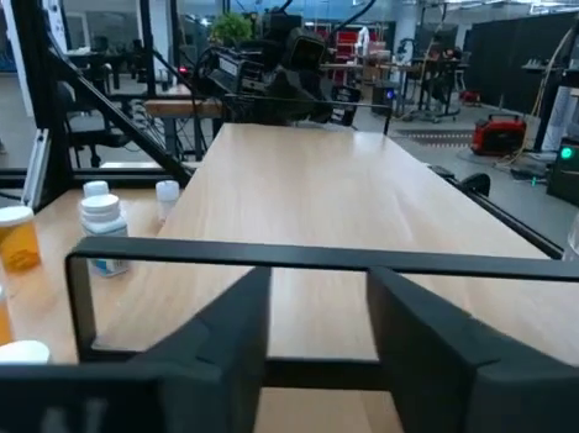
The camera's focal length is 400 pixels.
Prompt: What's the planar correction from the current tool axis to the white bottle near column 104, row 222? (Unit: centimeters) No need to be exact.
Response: 20 to the left, 10 down

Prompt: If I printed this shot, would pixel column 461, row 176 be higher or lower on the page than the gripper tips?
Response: higher

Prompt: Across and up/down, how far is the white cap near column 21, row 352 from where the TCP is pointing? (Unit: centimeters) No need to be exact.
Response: 15 to the left, 9 down

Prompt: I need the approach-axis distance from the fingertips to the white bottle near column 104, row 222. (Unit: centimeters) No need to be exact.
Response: 30

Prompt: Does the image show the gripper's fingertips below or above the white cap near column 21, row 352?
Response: above

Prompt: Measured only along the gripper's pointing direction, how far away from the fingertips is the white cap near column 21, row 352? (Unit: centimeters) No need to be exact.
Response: 8

